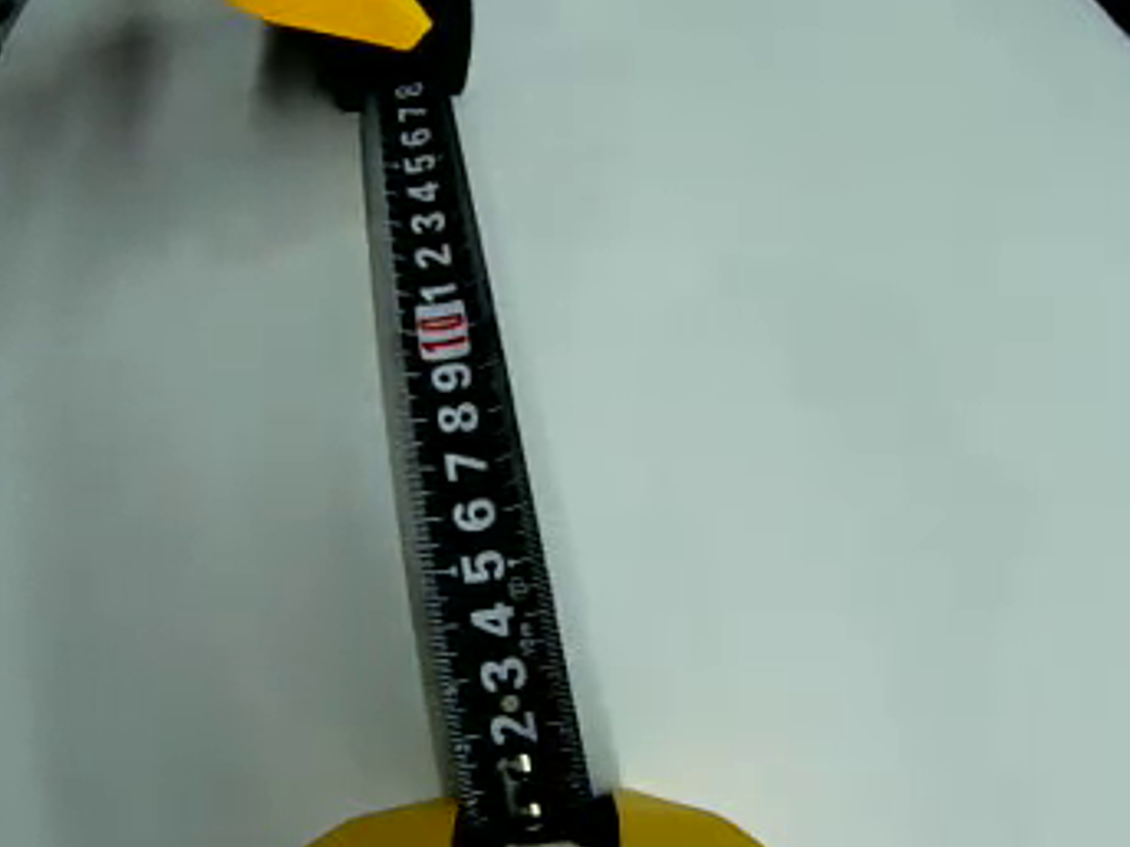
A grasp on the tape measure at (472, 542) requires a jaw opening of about 2.4 centimetres.
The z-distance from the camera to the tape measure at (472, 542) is 12.4 centimetres.
